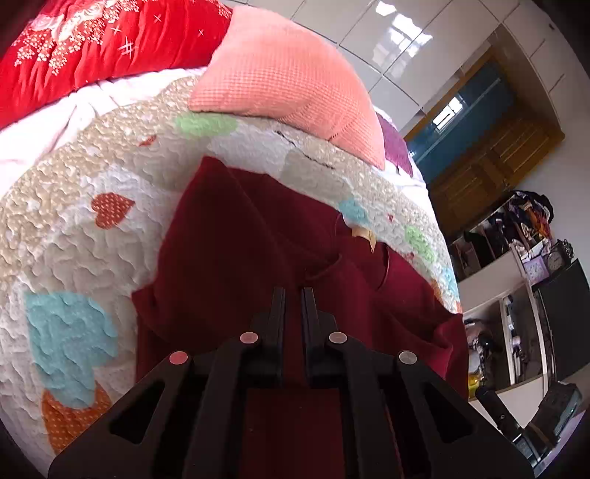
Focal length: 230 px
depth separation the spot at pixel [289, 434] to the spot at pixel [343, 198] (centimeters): 20.8
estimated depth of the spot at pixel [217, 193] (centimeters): 17.5
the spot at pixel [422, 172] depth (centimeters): 270.2
